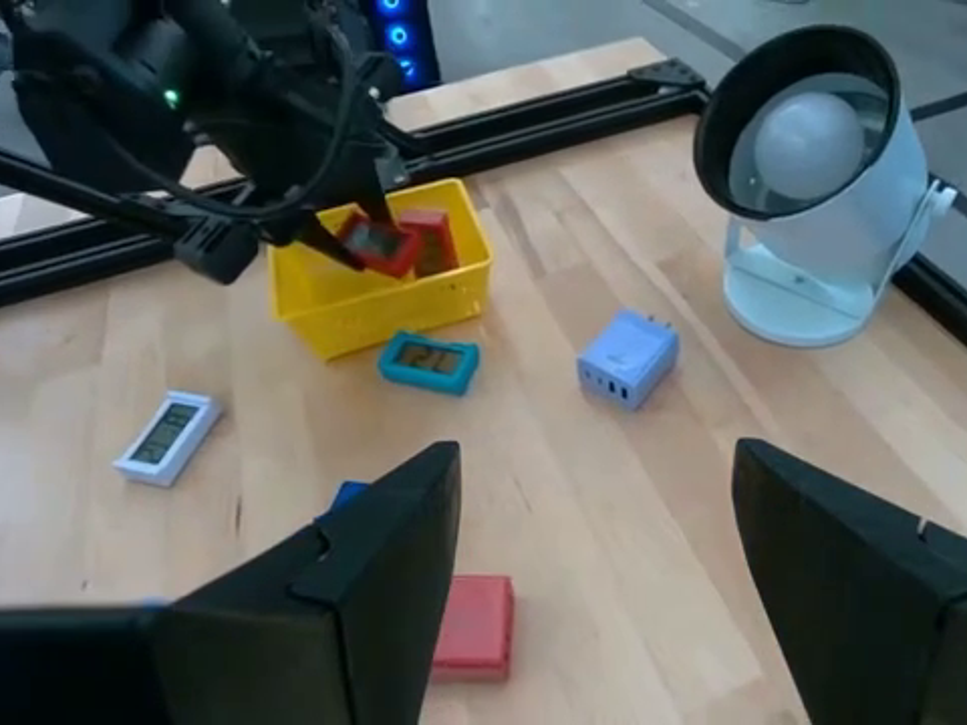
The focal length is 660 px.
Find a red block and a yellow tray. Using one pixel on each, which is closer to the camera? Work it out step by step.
Red block: pixel (472, 653), depth ≈ 30.6 cm
Yellow tray: pixel (347, 309), depth ≈ 43.6 cm
Comparison: 30.6 < 43.6
Answer: red block
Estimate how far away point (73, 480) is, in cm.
42.1
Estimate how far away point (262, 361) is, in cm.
47.9
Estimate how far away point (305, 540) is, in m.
0.07
